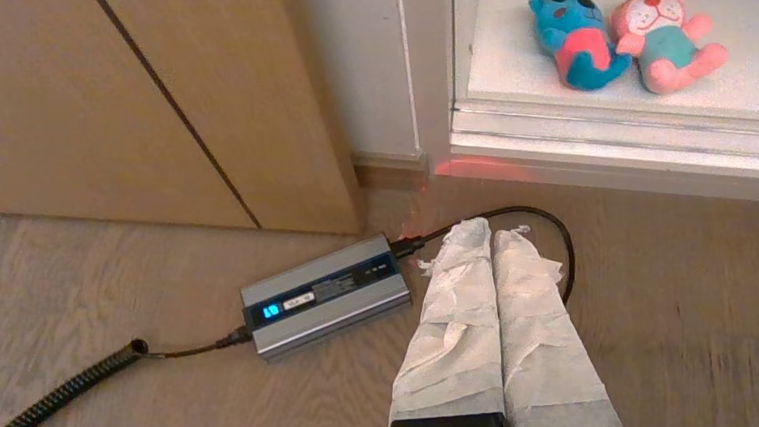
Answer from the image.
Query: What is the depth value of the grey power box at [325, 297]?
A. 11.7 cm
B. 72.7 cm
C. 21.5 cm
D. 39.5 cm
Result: B
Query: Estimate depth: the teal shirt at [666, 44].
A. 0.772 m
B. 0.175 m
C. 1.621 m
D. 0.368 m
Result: A
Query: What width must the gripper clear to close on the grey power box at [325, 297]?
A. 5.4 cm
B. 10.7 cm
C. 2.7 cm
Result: B
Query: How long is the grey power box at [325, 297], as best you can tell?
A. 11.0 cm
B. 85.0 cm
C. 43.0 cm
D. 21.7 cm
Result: D
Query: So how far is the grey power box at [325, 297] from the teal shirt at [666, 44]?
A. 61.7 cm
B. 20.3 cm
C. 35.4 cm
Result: A
